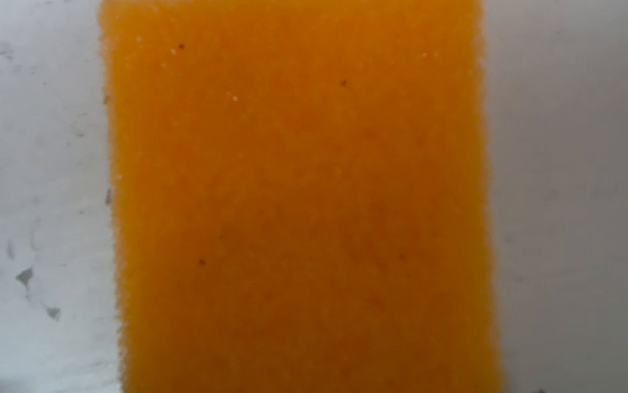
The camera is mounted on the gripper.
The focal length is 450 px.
the surface at (306, 238) observed depth ... 8.2 cm
distance camera to the surface at (212, 187) ... 8.2 cm
lens-to-surface at (431, 128) distance ... 8.0 cm
the surface at (114, 368) camera range ... 10.6 cm
the surface at (489, 134) camera distance ... 9.8 cm
the surface at (404, 312) observed depth ... 8.2 cm
the surface at (31, 181) depth (from camera) ... 10.4 cm
